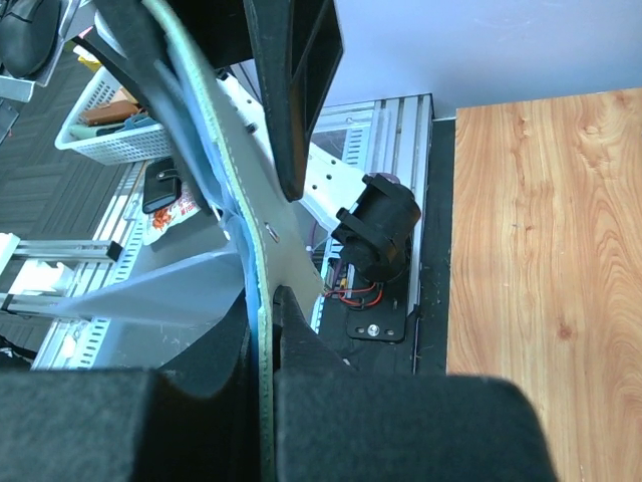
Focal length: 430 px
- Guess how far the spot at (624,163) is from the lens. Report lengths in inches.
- 21.4 inches
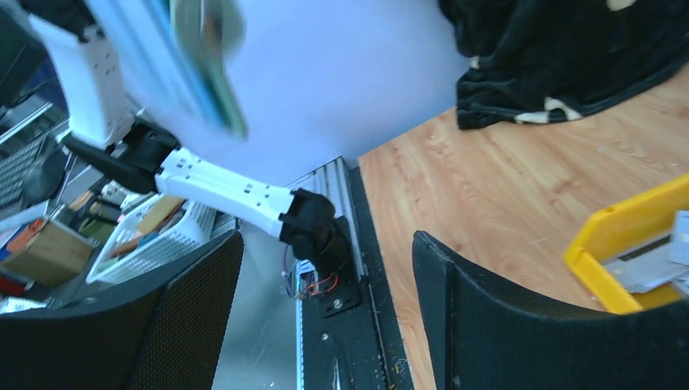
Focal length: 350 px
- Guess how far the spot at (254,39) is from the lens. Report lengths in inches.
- 26.3 inches
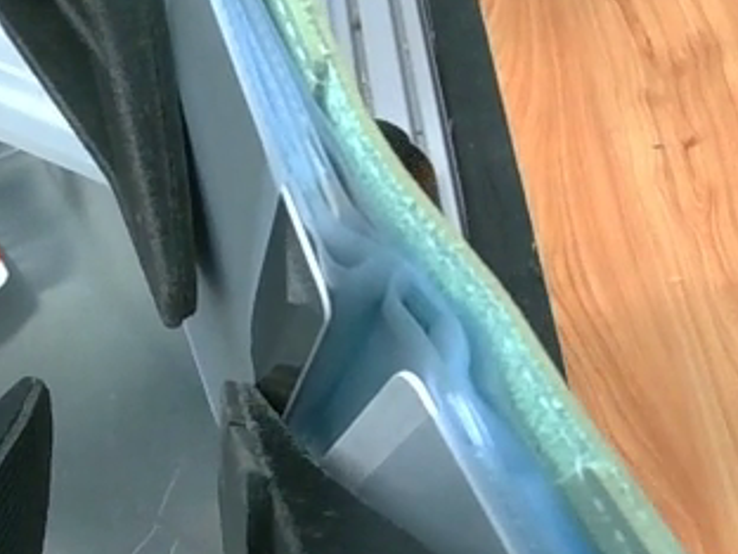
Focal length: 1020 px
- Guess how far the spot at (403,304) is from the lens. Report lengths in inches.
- 3.9 inches
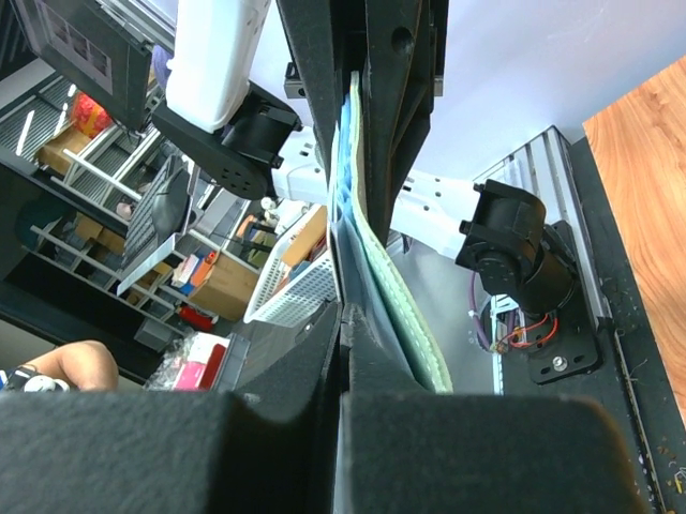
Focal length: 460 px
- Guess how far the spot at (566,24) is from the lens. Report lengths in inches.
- 22.5 inches
